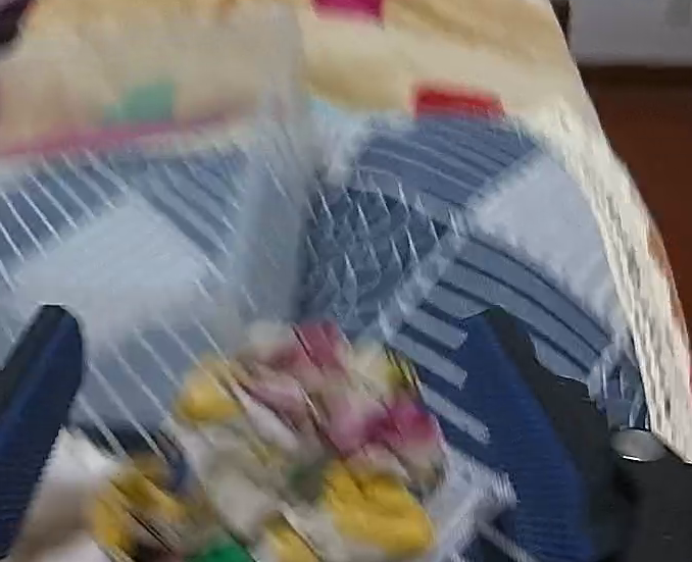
Guess how far the point at 653,159 is from the lens. Measure in centimetres.
Around 140.8 cm.
distance from camera to the point at 682,19 (centimetres)?
Around 148.7 cm.
I'd like the distance from the camera to the point at 320,486. Measure in centimetres.
Around 14.0 cm.
Depth ordering question: the point at 391,93 in front of the point at 340,549 relative to the camera? (yes/no)
No.
What's the additional depth of the point at 672,121 compared with the point at 133,517 (centimetres)?
Around 138.4 cm.
